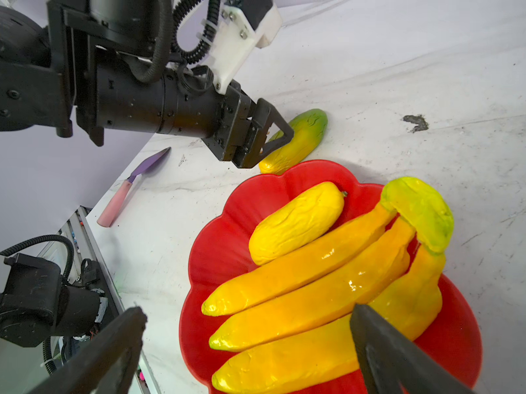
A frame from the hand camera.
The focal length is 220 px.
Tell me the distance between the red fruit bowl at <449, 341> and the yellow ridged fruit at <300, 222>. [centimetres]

Just about 13.0cm.

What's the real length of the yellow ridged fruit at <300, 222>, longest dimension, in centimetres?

11.6cm.

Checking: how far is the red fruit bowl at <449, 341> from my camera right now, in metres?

About 0.150m.

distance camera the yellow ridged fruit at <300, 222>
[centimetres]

I'd estimate 22.6cm.

